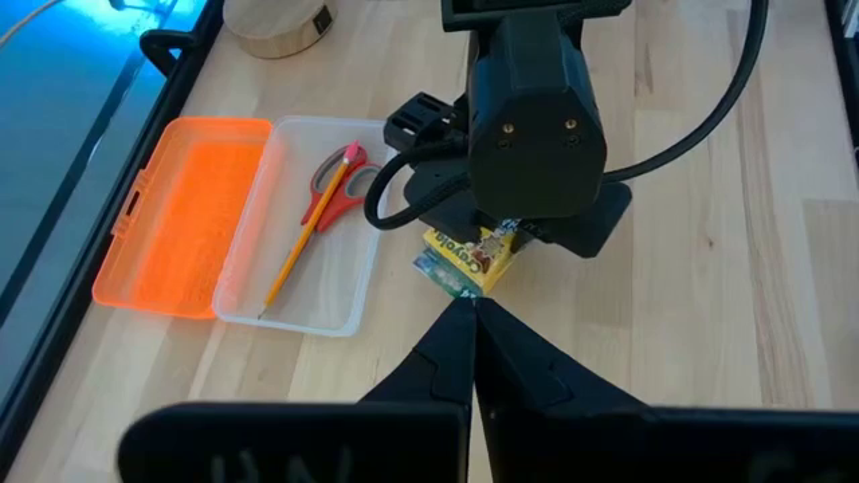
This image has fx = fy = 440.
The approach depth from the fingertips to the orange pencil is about 36.0 cm.
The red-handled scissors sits 34.6 cm from the gripper's fingertips.
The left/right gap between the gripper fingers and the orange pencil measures 9.7 cm to the left.
